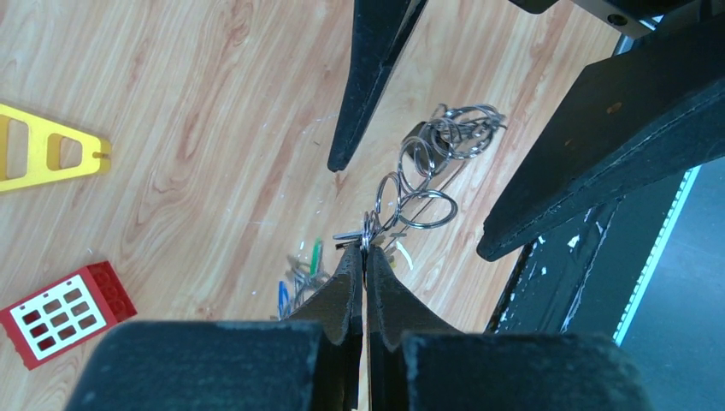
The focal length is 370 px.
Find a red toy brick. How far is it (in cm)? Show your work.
Location: (71, 310)
Edges: (51, 284), (81, 342)
Size in pixels = √((81 − 51)² + (342 − 284)²) = 65 px
Actual size ≈ 6.3 cm
Depth = focal length × actual size / size in pixels = 370 × 6.3 / 65 = 35.9 cm
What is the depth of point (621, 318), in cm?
38.9
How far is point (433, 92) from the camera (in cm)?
38.1
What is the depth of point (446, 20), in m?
0.379
